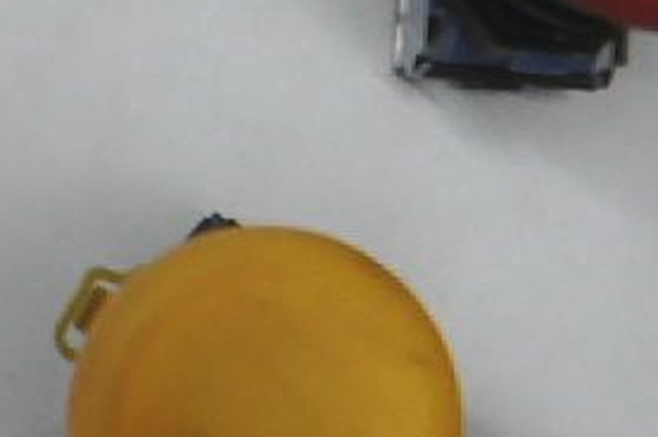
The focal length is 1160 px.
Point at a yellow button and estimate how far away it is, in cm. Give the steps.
Position in the image: (267, 416)
Edges: (69, 430), (460, 416)
Size in the image = √((460 − 69)² + (430 − 416)²) = 391 px
Actual size ≈ 3.8 cm
Distance from the camera = focal length × actual size / size in the image = 1160 × 3.8 / 391 = 11.3 cm
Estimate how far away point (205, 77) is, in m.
0.18
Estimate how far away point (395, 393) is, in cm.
11.3
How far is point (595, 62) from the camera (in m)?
0.17
